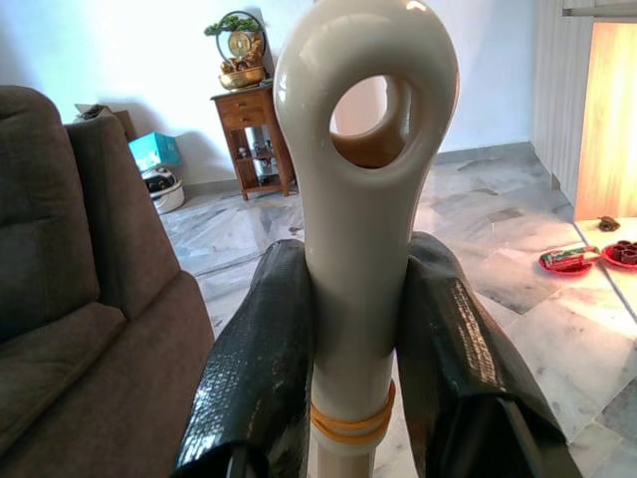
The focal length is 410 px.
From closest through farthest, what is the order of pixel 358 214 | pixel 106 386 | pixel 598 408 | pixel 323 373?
pixel 358 214, pixel 323 373, pixel 106 386, pixel 598 408

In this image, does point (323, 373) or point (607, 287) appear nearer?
point (323, 373)

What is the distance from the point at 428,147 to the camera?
0.225 ft

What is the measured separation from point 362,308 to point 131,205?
0.82 m

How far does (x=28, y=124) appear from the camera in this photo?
2.274 feet

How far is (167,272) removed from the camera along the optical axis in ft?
2.91

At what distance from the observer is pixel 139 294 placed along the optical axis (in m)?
0.81

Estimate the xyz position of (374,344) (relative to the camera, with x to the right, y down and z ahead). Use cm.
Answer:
(1.1, 2.2, 8.7)

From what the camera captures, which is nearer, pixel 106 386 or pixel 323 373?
pixel 323 373

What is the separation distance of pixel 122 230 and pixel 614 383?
3.816 ft

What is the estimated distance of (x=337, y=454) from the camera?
10.8 centimetres

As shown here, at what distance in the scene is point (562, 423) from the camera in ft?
2.96

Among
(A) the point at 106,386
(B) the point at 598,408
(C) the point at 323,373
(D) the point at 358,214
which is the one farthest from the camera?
(B) the point at 598,408

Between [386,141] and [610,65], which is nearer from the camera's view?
[386,141]

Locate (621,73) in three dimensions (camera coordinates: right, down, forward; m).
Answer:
(0.994, -0.552, 1.336)

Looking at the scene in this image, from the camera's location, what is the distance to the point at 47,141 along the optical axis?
0.70m

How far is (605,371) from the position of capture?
39.45 inches

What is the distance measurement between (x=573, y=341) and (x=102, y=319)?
45.81 inches

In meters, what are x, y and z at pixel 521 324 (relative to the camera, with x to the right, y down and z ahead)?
(0.595, 0.252, 1.202)

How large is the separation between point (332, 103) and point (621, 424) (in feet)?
3.67

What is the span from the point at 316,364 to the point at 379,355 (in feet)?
0.05

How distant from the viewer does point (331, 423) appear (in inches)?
4.00

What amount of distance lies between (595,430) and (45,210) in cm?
118.5
